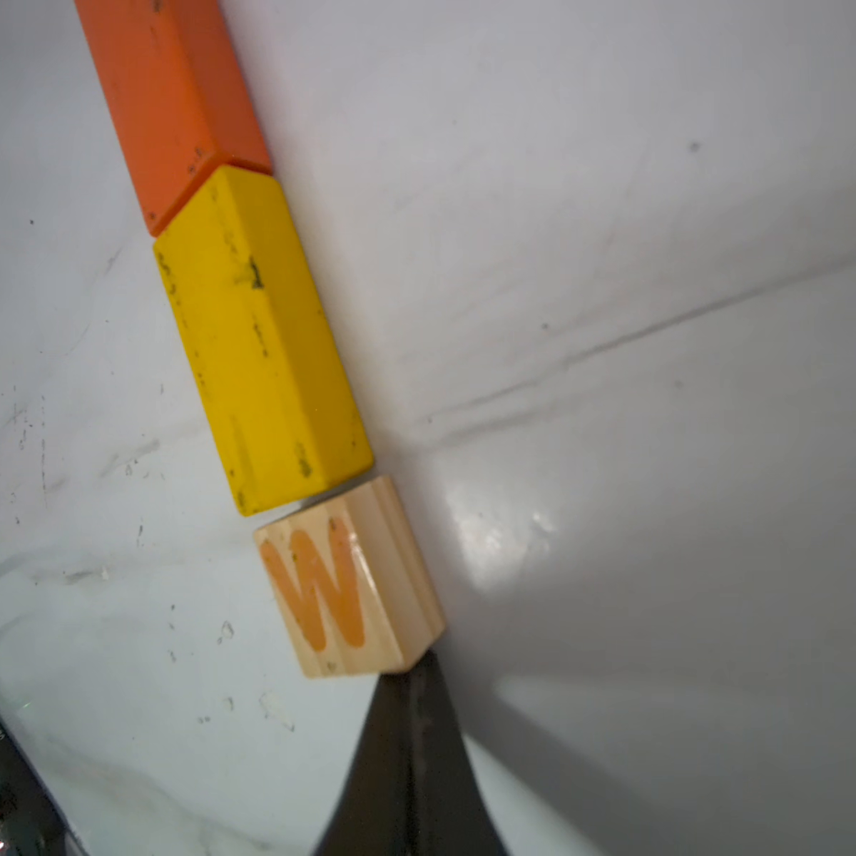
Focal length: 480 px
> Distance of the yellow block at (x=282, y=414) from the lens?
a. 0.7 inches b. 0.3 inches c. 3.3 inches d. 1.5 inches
c
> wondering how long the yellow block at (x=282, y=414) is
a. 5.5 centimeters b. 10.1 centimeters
a
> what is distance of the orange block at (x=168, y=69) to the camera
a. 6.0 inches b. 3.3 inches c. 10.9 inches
b
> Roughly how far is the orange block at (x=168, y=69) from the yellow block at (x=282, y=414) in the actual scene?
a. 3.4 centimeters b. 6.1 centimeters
b
